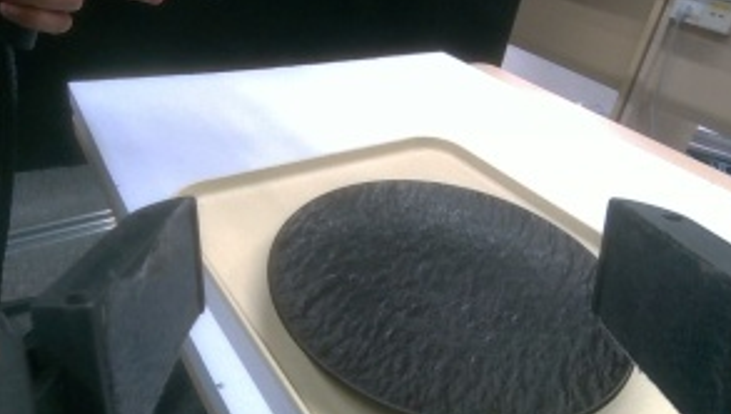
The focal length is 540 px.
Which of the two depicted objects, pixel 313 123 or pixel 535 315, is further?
pixel 313 123

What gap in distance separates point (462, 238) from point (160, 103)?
32.3cm

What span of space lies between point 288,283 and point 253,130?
219mm

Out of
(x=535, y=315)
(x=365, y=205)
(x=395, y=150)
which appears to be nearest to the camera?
(x=535, y=315)

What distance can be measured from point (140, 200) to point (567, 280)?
0.952 ft

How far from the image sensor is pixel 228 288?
0.314 metres

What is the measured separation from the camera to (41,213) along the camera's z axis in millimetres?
1252

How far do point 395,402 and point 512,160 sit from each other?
12.23 inches

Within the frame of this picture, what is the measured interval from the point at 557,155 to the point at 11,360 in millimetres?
523

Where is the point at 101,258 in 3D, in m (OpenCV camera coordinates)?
(-0.036, 0.007, 0.073)

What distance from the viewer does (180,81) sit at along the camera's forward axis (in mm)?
559

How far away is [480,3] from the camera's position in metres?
1.138

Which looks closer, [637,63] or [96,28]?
[96,28]

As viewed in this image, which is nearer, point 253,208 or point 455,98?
point 253,208

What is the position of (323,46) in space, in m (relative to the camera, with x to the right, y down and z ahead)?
(-0.083, -0.315, 1.049)

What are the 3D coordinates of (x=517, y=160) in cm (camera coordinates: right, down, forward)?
(14.1, -4.3, 50.6)

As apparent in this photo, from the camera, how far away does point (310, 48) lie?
1043 mm

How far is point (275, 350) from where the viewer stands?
0.935 ft

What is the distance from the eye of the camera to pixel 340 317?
29.2 cm

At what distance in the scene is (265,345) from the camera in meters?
0.287

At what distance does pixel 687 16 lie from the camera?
1257mm

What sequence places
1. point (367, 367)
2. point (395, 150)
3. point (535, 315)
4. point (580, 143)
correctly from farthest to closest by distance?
point (580, 143) → point (395, 150) → point (535, 315) → point (367, 367)

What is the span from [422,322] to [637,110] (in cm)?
134.6
